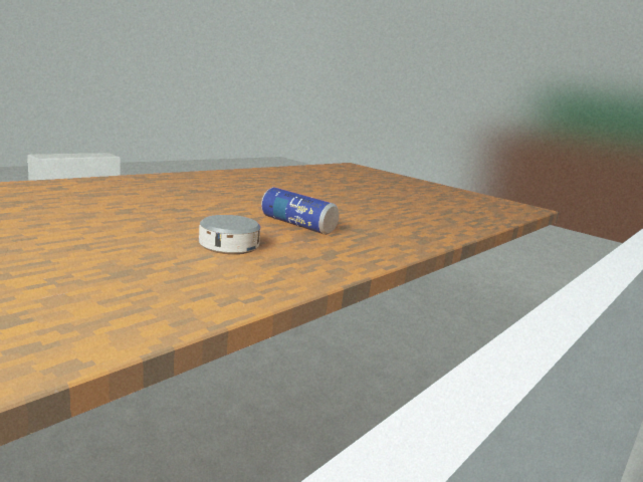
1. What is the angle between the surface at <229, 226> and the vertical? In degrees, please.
88 degrees.
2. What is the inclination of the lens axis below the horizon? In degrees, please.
17 degrees.
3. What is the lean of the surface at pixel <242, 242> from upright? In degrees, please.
0 degrees.
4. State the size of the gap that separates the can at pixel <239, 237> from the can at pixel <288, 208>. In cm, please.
10.5 centimeters.
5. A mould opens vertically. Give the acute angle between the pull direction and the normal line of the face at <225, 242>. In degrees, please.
90 degrees.
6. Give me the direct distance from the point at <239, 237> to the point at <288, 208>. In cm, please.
17.6 centimeters.
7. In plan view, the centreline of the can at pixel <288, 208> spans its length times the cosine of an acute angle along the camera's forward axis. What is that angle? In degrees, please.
56 degrees.
